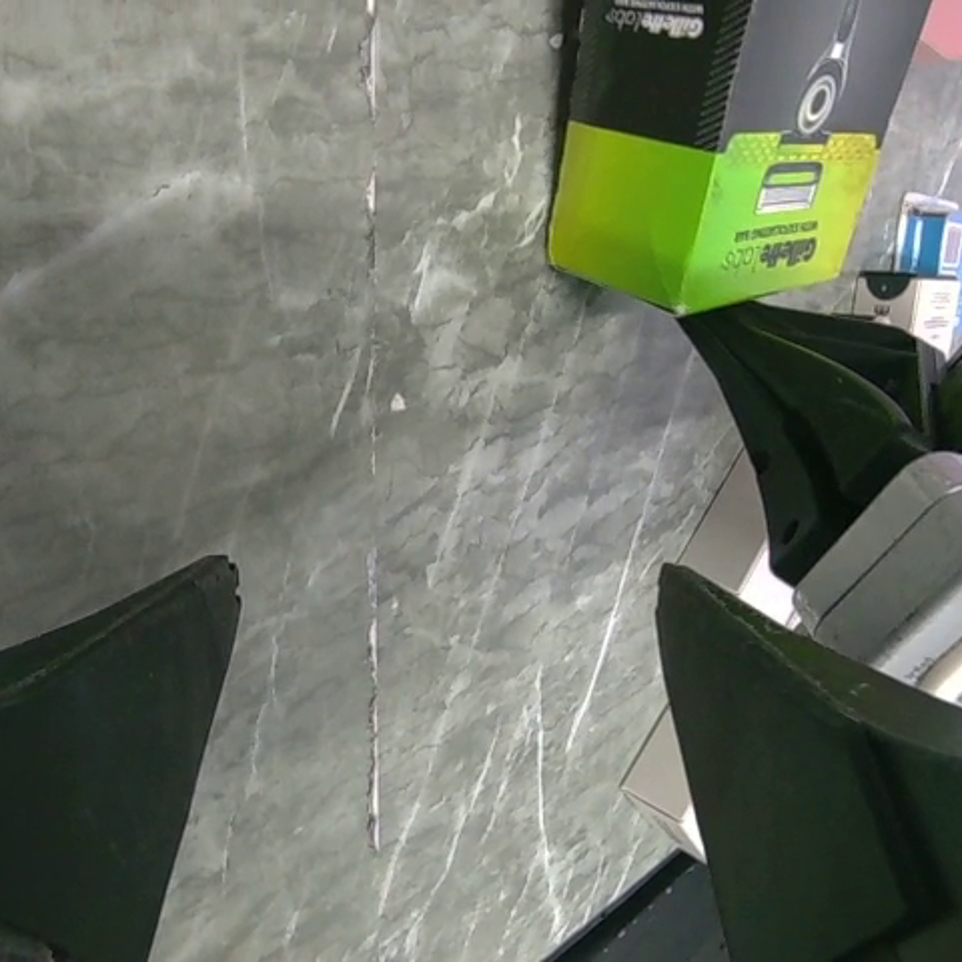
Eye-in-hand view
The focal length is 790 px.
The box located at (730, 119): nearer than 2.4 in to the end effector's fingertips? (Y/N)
N
